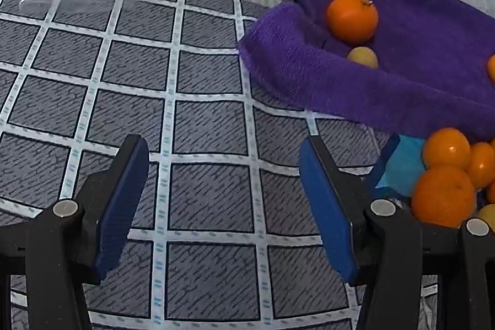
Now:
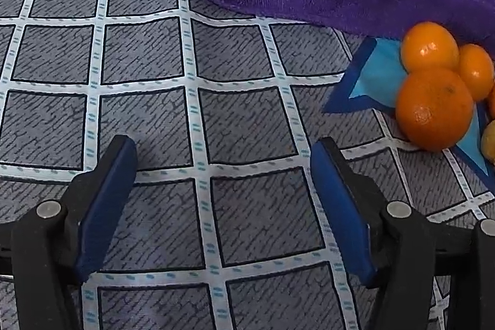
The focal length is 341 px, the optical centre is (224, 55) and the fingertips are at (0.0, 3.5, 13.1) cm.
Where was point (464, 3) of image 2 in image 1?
[477, 110]
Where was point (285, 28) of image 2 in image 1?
[328, 123]
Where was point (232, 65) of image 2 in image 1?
[284, 151]
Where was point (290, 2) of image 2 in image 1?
[334, 101]
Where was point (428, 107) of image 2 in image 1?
[438, 200]
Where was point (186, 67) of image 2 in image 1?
[250, 148]
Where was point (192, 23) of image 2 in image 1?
[253, 110]
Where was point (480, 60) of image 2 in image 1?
[487, 155]
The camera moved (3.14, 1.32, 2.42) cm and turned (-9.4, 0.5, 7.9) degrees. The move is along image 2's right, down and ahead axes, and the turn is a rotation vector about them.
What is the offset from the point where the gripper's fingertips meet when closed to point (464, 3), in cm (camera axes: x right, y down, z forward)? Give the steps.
Same point in image 1: (477, 110)
Lens distortion: too large to triangulate
Depth by eye ≈ 16.5 cm
Right of the camera ≈ 14.4 cm
Down from the camera ≈ -3.1 cm
From the fingertips = (right, down, depth) − fingertips = (14.4, -3.1, 16.5) − (0.0, 3.5, 13.1) = (14.4, -6.6, 3.4) cm
Would the fingertips close on that exact spot? no
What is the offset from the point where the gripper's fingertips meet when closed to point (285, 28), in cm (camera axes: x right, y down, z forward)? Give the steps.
Same point in image 1: (328, 123)
Lens distortion: too large to triangulate
Depth by eye ≈ 17.3 cm
Right of the camera = (x − centre x) × depth ÷ focal length = (285 − 224) × 17.3 ÷ 341 = 3.1 cm
Down from the camera = (y − centre y) × depth ÷ focal length = (28 − 55) × 17.3 ÷ 341 = -1.4 cm
From the fingertips = (right, down, depth) − fingertips = (3.1, -1.4, 17.3) − (0.0, 3.5, 13.1) = (3.1, -4.9, 4.2) cm
Would the fingertips close on that exact spot? no
